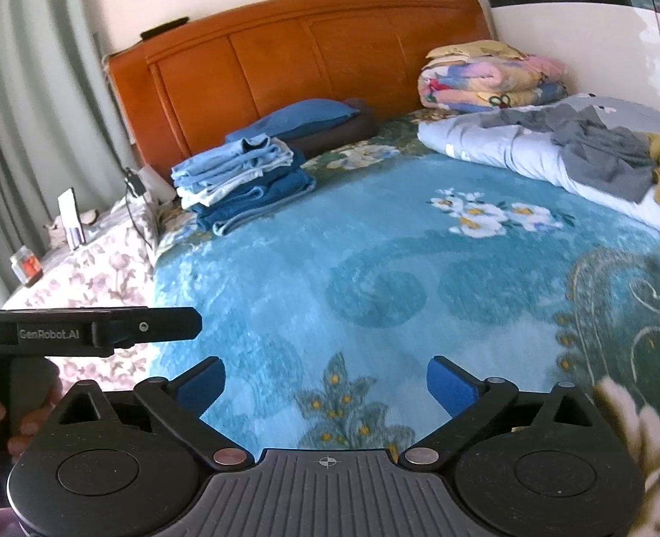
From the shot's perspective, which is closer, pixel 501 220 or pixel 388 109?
pixel 501 220

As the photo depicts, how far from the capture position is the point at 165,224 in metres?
0.81

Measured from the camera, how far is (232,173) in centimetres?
59.4

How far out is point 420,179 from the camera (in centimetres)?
60.6

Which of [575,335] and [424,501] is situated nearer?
[424,501]

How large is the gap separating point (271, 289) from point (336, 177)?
1.381 ft

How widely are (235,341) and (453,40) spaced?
1.59 m

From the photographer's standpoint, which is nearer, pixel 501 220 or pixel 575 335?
pixel 575 335

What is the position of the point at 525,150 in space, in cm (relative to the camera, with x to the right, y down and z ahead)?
(34.9, -21.6, 47.8)

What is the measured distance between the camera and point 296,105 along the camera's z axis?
94.7 centimetres

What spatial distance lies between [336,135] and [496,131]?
51.0 centimetres

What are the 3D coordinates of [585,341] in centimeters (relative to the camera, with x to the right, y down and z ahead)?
(21.8, 5.8, 20.7)

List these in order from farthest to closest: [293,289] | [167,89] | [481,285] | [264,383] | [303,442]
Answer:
[167,89] > [293,289] > [481,285] > [264,383] > [303,442]

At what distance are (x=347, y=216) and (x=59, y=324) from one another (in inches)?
18.54

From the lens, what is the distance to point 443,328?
27.5cm

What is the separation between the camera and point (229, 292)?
427 millimetres

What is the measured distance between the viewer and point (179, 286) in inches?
19.14

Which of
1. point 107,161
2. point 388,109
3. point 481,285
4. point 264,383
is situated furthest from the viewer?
point 388,109

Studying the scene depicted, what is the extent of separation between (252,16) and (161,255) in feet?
2.98

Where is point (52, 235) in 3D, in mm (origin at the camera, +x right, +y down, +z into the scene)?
(-1047, -143, 883)

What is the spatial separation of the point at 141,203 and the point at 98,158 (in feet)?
1.51

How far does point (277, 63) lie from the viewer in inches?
38.04

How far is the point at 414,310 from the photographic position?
306mm
